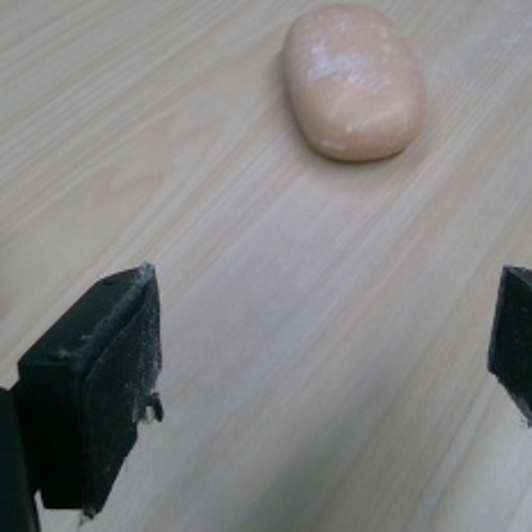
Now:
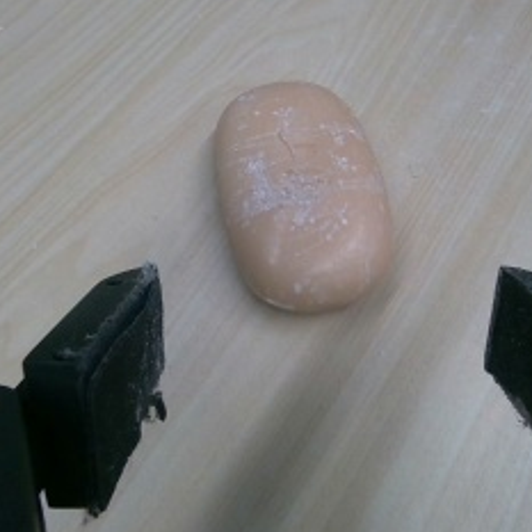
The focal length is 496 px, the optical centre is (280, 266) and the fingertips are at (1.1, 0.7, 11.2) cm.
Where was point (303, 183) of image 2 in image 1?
[355, 58]
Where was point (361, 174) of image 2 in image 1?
[401, 56]
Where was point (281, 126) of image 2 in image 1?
[339, 25]
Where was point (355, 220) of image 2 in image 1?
[396, 82]
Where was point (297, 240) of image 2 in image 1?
[350, 93]
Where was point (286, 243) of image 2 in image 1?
[341, 94]
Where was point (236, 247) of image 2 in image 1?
[299, 111]
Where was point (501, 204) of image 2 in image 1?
[518, 101]
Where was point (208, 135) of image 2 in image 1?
[278, 51]
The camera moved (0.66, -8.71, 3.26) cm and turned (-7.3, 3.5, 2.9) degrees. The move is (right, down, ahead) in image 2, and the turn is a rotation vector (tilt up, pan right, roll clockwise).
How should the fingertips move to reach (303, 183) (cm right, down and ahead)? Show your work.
In image 1: (355, 58)
Lens distortion: small
Corrected for the turn = (355, 58) rotated by (7.3, -3.5, -2.9) degrees = (315, -22)
Disparity in y = -22 - 183 = -205 px
Pixels from centre = -22 - 266 = -288 px
Depth = (focal length * move down - pixels from centre * move ahead) / disparity = (496 * (-8.71) - (-288) * 3.26) / (-205) = (-4320.16 - (-938.88)) / (-205) = -3381.28 / (-205) = 16.5 cm
Right of the camera = (x - centre x) * depth / focal length = (303 - 280) * 16.5 / 496 = 0.8 cm
Down from the camera = (y - centre y) * depth / focal length = (183 - 266) * 16.5 / 496 = -2.8 cm
From the fingertips = (right, down, depth) - fingertips = (0.8, -2.8, 16.5) - (1.1, 0.7, 11.2) = (-0.3, -3.5, 5.3) cm
Between the fingers? no
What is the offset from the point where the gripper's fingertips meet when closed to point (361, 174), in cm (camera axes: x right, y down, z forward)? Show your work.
In image 1: (401, 56)
Lens distortion: small
Corrected for the turn = (401, 56) rotated by (7.3, -3.5, -2.9) degrees = (363, -25)
Disparity in y = -25 - 174 = -199 px
Pixels from centre = -25 - 266 = -291 px
Depth = (focal length * move down - pixels from centre * move ahead) / disparity = (496 * (-8.71) - (-291) * 3.26) / (-199) = (-4320.16 - (-948.66)) / (-199) = -3371.5 / (-199) = 16.9 cm
Right of the camera = (x - centre x) * depth / focal length = (361 - 280) * 16.9 / 496 = 2.8 cm
Down from the camera = (y - centre y) * depth / focal length = (174 - 266) * 16.9 / 496 = -3.1 cm
From the fingertips = (right, down, depth) - fingertips = (2.8, -3.1, 16.9) - (1.1, 0.7, 11.2) = (1.7, -3.8, 5.7) cm
Between the fingers? no
